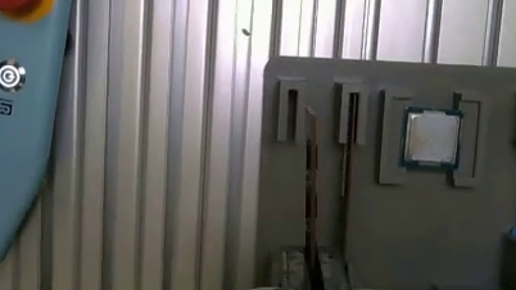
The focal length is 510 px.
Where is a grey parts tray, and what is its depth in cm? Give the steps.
Location: (428, 226)
Edges: (415, 289), (426, 64)
Size in the image = sqrt((426 - 415)**2 + (289 - 64)**2) = 225 px
True size ~ 14.5 cm
Distance = focal length * true size / size in the image = 510 * 14.5 / 225 = 32.9 cm
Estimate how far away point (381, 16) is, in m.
0.319
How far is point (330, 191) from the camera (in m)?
0.321
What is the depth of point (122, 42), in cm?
31.6
